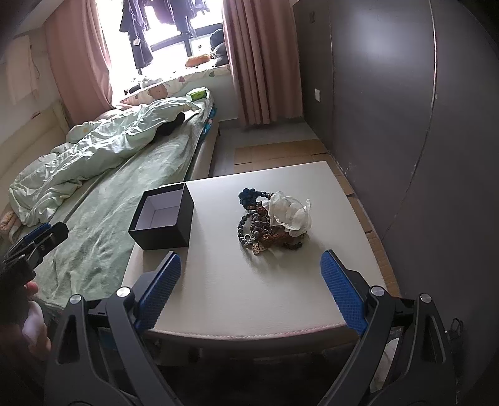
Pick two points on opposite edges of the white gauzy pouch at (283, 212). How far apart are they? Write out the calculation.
Actual span ≈ 8.1 cm
Edges: (264, 207), (311, 221)
Apparent span = √((311 − 264)² + (221 − 207)²) = 49 px
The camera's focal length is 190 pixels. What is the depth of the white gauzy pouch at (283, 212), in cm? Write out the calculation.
Distance = focal length × actual span ÷ apparent span = 190 × 8.1 ÷ 49 = 31.4 cm
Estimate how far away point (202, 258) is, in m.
0.312
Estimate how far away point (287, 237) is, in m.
0.298
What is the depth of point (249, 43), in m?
1.175
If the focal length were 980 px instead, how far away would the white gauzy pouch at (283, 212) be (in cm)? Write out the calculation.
Distance = focal length × actual span ÷ apparent span = 980 × 8.1 ÷ 49 = 162.0 cm
